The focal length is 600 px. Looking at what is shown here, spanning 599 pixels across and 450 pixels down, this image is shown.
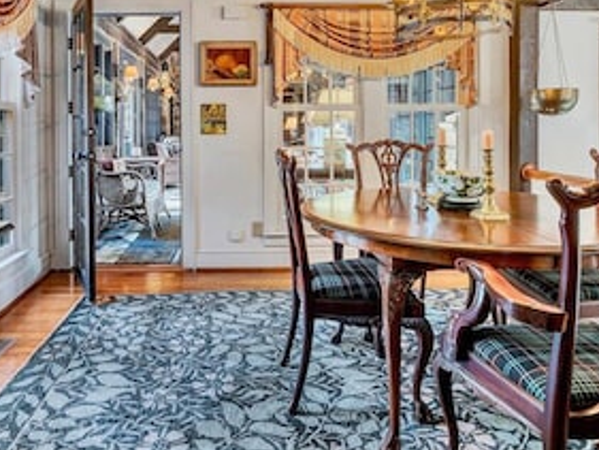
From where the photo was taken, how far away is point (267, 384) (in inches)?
113

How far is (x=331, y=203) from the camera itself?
2.89 meters

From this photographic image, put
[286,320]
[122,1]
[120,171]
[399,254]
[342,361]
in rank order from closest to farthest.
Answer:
[399,254] < [342,361] < [286,320] < [122,1] < [120,171]

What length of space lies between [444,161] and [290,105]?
7.54ft

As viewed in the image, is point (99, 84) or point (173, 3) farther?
point (99, 84)

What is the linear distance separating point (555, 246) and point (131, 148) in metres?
8.99

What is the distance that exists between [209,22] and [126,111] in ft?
17.8

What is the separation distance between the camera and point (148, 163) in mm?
8175

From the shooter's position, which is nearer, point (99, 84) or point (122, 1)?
point (122, 1)

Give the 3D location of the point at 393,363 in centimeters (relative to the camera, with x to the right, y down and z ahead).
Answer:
(32, 47, 220)

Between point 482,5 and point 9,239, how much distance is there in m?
3.36

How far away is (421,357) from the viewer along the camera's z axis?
2366mm

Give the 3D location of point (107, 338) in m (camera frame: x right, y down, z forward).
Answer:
(-1.07, 0.60, 3.40)

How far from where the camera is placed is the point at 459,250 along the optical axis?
192 cm

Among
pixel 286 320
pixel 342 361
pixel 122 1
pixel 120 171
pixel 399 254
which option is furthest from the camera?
pixel 120 171

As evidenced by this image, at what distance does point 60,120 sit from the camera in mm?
4715

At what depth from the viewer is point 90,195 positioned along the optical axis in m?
3.79

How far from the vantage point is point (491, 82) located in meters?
4.87

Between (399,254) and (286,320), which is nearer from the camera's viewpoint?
(399,254)

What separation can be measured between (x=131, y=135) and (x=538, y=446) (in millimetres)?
8825

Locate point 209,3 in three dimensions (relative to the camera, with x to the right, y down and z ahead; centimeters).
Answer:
(-73, -179, 460)

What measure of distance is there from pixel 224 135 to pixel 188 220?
2.46ft

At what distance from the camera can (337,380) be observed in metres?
2.92
